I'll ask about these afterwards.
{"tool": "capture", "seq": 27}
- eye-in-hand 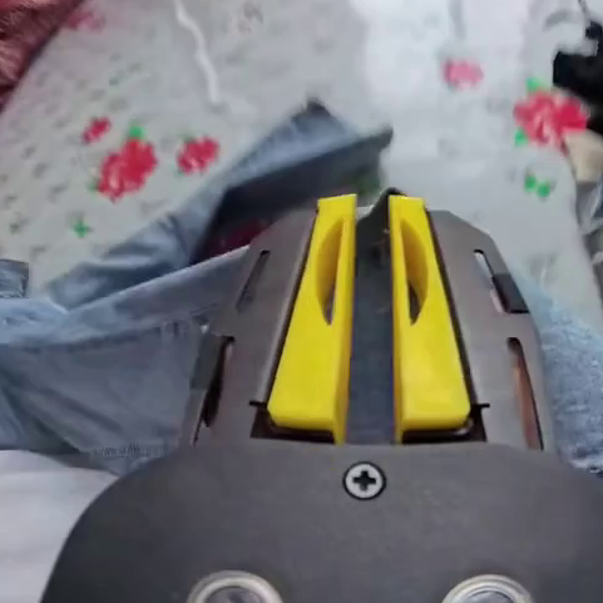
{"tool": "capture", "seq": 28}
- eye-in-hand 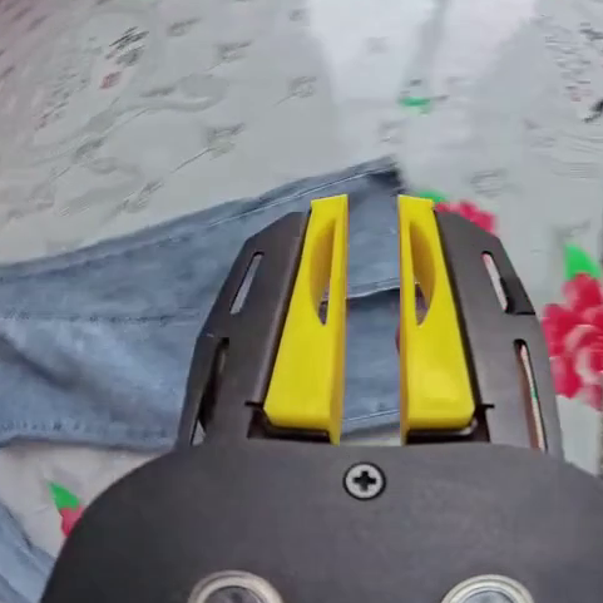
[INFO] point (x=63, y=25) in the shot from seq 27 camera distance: 96 cm
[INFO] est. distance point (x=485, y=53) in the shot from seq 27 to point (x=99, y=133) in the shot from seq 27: 84 cm
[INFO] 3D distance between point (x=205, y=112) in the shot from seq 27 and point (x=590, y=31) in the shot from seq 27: 82 cm
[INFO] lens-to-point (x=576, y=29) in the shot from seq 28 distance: 35 cm
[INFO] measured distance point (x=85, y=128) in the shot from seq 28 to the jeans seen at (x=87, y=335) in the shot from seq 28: 29 cm
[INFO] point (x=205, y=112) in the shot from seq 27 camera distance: 61 cm
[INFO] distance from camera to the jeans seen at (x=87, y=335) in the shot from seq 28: 38 cm
